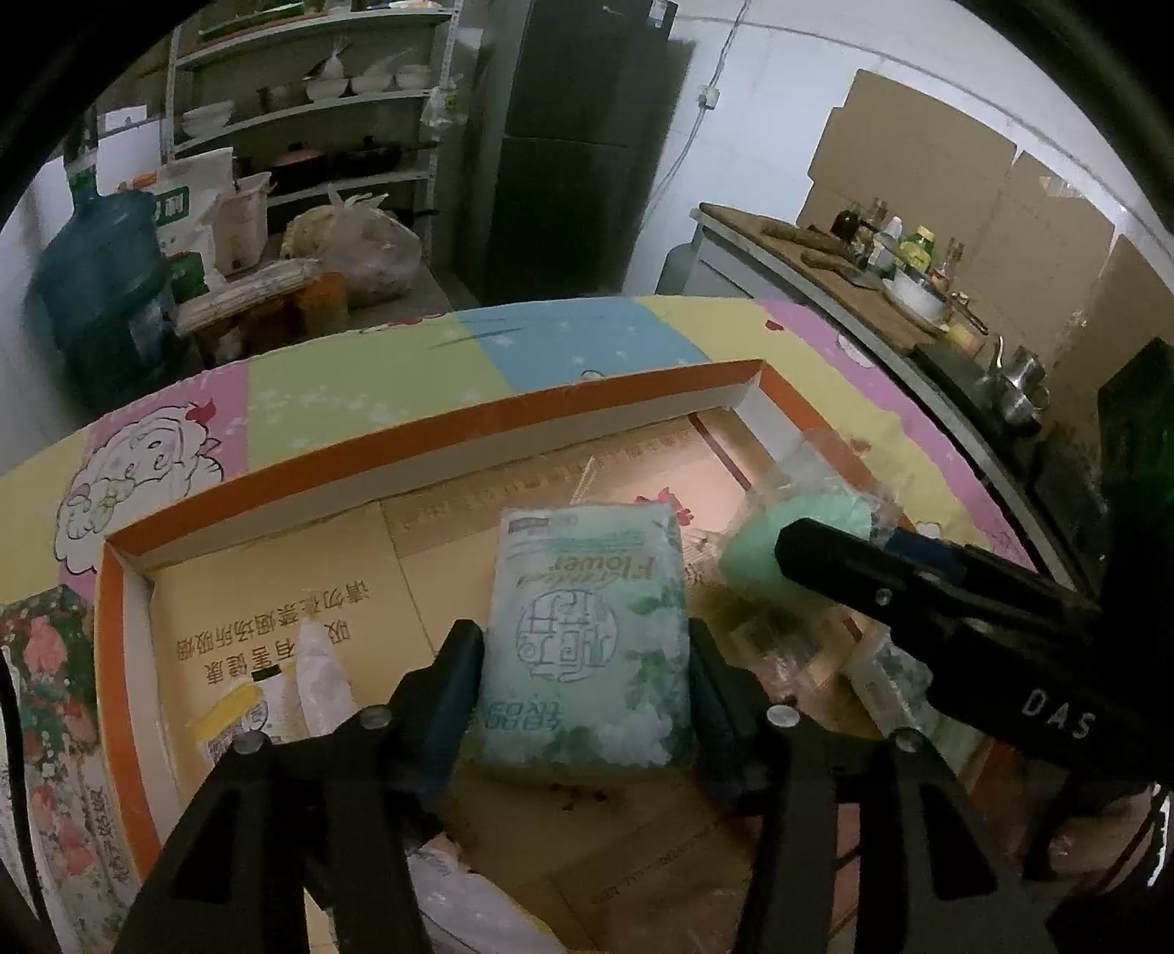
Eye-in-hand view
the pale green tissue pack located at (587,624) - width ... 5.1 cm.
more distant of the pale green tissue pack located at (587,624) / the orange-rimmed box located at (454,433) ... The orange-rimmed box.
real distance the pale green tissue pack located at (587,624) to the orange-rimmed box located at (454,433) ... 8.2 cm.
